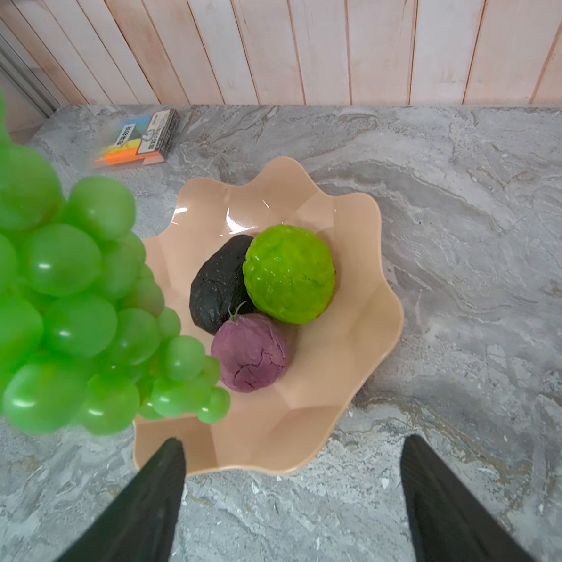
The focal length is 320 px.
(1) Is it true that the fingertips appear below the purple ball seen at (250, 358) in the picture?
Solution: Yes.
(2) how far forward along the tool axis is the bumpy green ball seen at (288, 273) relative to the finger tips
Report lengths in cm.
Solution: Along where the gripper points, the separation between its tips and the bumpy green ball seen at (288, 273) is 14.7 cm.
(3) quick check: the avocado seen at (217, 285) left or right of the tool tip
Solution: Relative to my fingers, the avocado seen at (217, 285) is on my left.
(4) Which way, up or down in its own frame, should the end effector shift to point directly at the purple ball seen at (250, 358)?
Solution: In the gripper's own frame, the vertical direction toward the purple ball seen at (250, 358) is down.
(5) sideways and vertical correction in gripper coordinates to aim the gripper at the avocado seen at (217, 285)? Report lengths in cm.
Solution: The alignment correction needed for the avocado seen at (217, 285) in gripper coordinates is 6.6 cm left and 3.9 cm down.
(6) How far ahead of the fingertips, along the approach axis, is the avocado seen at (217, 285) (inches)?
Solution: In the pointing direction, the distance still to close between the jaws and the avocado seen at (217, 285) is 6.9 in.
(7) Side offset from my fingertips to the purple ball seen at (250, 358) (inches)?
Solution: Centering the tool tip on the purple ball seen at (250, 358) calls for a sideways translation of 1.3 in left.
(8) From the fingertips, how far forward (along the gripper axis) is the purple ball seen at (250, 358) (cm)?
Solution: Projected onto the approach axis, the distance from the fingertips to the purple ball seen at (250, 358) comes to 11.6 cm.
